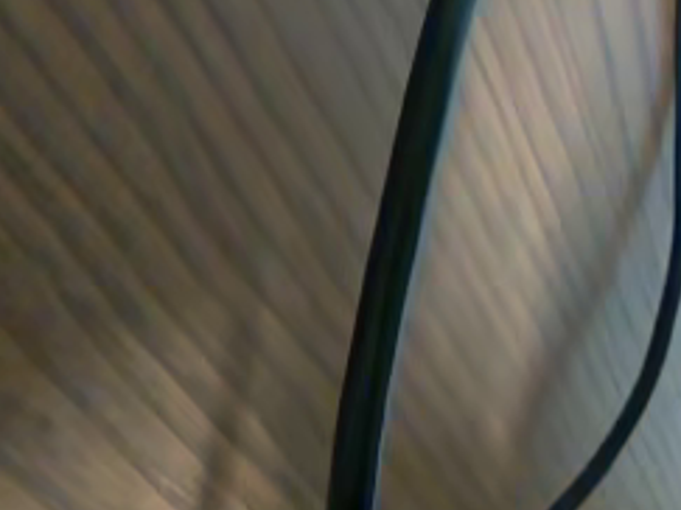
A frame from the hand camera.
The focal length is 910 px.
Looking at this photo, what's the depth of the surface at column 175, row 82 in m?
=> Estimated at 0.115 m.
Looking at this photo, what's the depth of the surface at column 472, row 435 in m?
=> Estimated at 0.184 m.
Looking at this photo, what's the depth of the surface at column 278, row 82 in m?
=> Estimated at 0.127 m.
